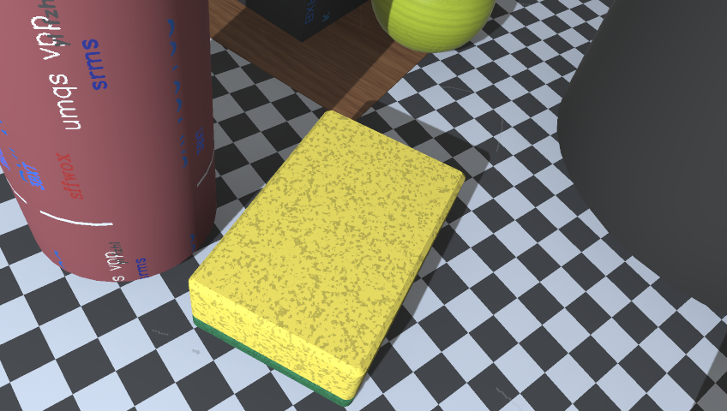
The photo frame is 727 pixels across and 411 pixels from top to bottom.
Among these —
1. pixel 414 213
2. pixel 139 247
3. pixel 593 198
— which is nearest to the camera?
pixel 139 247

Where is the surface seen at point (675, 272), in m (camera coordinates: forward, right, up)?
(0.269, 0.139, -0.030)

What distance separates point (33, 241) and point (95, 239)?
52mm

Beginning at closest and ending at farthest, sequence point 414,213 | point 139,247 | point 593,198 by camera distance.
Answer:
point 139,247
point 414,213
point 593,198

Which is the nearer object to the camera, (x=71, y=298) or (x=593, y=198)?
(x=71, y=298)

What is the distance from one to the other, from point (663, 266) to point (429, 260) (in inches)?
4.22

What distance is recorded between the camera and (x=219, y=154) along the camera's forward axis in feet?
0.906

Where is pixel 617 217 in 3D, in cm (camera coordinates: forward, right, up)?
(27.9, 11.8, -0.6)

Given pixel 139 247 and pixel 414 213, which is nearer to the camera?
pixel 139 247

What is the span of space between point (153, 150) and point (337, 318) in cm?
7.9

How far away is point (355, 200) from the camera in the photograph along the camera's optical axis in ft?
0.765

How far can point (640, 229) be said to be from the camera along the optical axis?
0.890 feet

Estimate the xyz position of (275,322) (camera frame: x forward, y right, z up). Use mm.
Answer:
(197, -29, -38)

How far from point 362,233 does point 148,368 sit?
0.294 feet

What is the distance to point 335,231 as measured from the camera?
0.223m

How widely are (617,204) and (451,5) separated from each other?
125 mm

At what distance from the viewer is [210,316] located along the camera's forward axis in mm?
211

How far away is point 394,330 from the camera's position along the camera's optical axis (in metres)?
0.237

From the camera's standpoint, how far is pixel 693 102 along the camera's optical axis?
228mm

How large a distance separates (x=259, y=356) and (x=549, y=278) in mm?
130

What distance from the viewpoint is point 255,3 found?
336mm

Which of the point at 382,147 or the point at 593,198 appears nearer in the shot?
the point at 382,147

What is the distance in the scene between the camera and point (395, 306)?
0.209 meters
